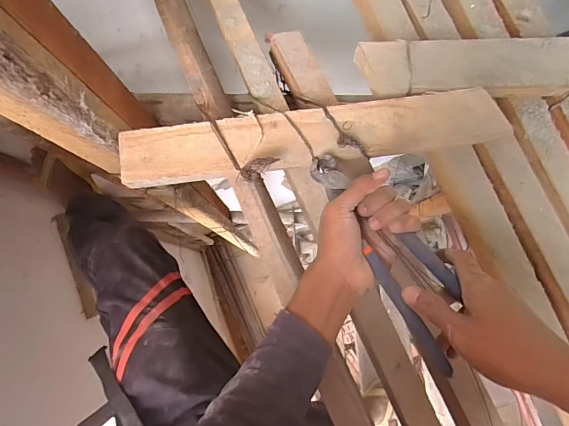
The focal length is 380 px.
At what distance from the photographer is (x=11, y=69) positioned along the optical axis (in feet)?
0.83

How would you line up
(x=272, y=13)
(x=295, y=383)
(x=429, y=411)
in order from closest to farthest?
(x=295, y=383) → (x=429, y=411) → (x=272, y=13)

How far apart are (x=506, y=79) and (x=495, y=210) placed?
0.14m

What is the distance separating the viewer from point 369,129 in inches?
15.96

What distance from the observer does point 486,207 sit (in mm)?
441

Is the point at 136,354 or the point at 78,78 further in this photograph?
the point at 136,354

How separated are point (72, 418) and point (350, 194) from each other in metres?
0.82

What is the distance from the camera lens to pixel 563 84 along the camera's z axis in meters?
0.41

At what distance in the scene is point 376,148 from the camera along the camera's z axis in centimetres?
40.3

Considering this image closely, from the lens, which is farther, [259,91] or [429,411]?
[259,91]

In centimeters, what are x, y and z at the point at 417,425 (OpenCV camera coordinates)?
(13.5, 21.6, 38.4)

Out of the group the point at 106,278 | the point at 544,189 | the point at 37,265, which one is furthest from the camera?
the point at 37,265

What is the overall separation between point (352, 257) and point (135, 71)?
632 mm

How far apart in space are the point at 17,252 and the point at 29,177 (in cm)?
17.8

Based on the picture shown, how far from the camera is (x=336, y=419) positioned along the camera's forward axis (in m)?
0.39

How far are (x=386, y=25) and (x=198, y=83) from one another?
0.773 ft

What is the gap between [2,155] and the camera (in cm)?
81.5

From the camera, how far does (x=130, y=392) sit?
17.39 inches

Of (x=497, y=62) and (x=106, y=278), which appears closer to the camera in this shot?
(x=497, y=62)

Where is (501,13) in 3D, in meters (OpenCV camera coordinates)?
(0.264, -0.243, 0.457)

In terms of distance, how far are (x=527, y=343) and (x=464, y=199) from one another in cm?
23.7

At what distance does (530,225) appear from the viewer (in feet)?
1.41

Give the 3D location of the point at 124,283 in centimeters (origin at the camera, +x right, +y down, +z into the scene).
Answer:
(-21.0, 9.2, 50.8)
